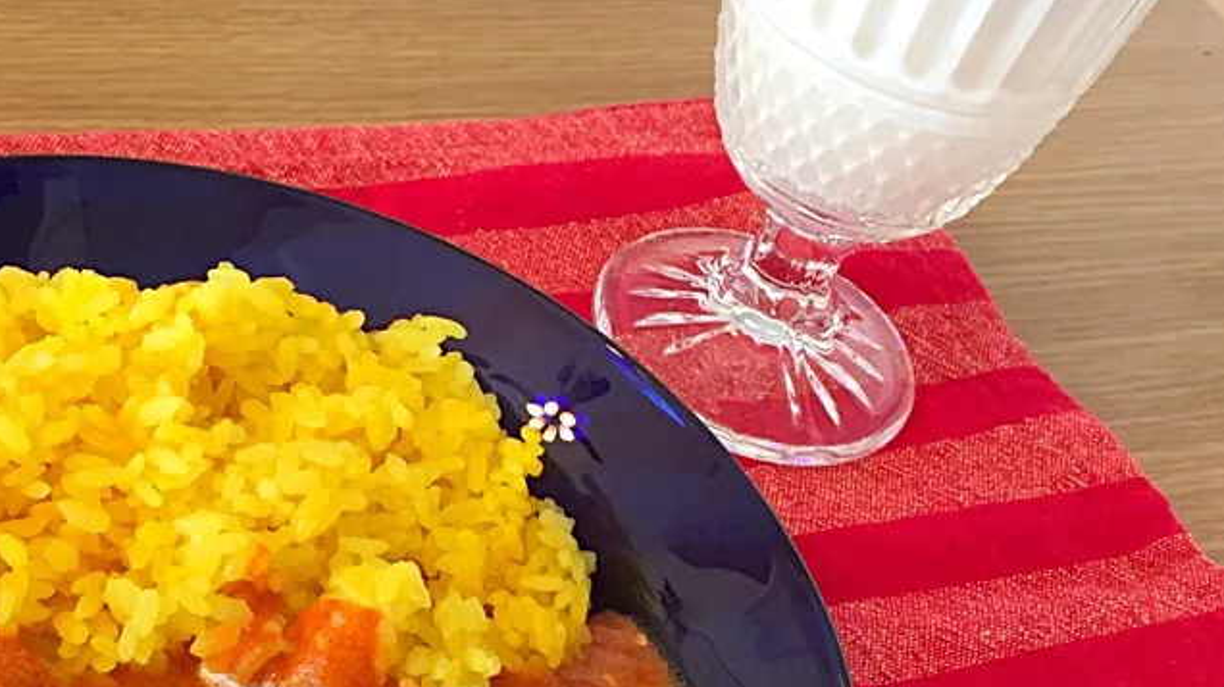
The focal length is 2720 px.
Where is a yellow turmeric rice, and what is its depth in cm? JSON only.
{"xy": [104, 489], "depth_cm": 44.4}
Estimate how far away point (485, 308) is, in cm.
48.2
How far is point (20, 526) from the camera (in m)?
0.44
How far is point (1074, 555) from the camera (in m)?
0.52
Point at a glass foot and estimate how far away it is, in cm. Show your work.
Pixel: (757, 345)
Endpoints: (607, 268), (903, 422)
Apparent size = sqrt((903 - 607)^2 + (422 - 268)^2) = 334 px
True size ≈ 6.7 cm
Distance from the camera = focal length * true size / apparent size = 2720 * 6.7 / 334 = 54.6 cm
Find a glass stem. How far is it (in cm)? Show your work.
Pixel: (793, 276)
Endpoints: (763, 208), (830, 335)
Apparent size = sqrt((830 - 763)^2 + (335 - 208)^2) = 144 px
True size ≈ 3.0 cm
Distance from the camera = focal length * true size / apparent size = 2720 * 3.0 / 144 = 56.7 cm
